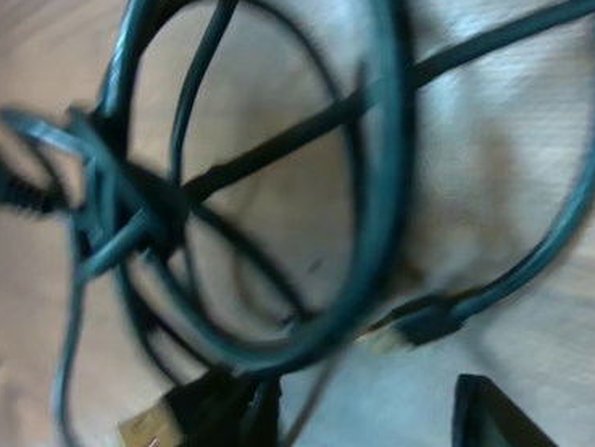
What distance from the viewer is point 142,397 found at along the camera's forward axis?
0.350 meters

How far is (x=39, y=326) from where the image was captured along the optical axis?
19.04 inches

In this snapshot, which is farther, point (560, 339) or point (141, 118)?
point (141, 118)

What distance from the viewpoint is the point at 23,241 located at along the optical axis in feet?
1.581

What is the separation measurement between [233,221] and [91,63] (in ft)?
0.540

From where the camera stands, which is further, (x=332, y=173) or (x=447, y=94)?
(x=332, y=173)

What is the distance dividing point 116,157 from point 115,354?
0.277 metres

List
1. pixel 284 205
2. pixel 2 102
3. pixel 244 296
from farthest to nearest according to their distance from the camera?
1. pixel 2 102
2. pixel 244 296
3. pixel 284 205

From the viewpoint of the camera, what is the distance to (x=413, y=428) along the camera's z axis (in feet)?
0.612

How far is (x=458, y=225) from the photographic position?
161 mm

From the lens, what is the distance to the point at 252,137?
23.2cm

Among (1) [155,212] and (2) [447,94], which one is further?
(2) [447,94]

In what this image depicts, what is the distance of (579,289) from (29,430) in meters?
0.559

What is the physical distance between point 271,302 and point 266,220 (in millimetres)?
37

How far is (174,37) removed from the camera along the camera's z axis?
10.50 inches

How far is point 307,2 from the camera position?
197mm

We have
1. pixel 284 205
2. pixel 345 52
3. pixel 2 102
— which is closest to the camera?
pixel 345 52

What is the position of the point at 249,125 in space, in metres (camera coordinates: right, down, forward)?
(-0.020, -0.043, 0.232)

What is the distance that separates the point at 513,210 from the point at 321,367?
4.31 inches

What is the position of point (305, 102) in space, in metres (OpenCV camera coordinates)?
(0.004, -0.047, 0.205)

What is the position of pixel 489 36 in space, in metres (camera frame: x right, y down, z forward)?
(0.054, -0.052, 0.138)

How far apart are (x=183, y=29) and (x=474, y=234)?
0.590 feet

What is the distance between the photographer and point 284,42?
8.22 inches
